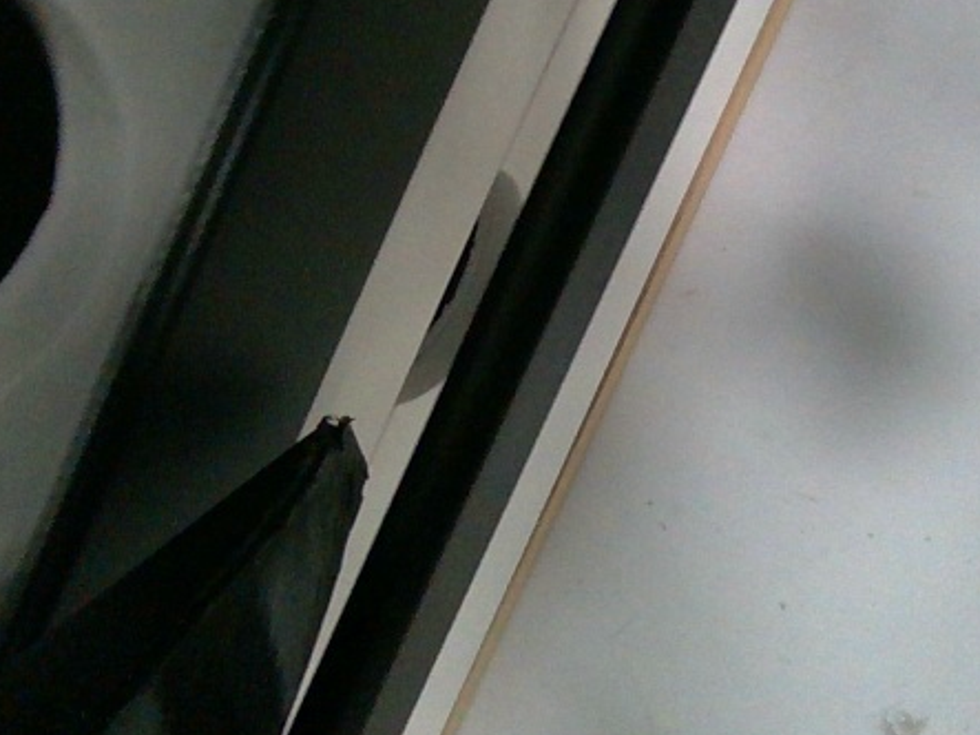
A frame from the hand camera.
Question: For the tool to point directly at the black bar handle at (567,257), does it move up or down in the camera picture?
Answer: Up

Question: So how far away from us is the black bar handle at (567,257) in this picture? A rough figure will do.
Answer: 8 cm

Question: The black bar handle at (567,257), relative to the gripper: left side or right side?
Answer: Left

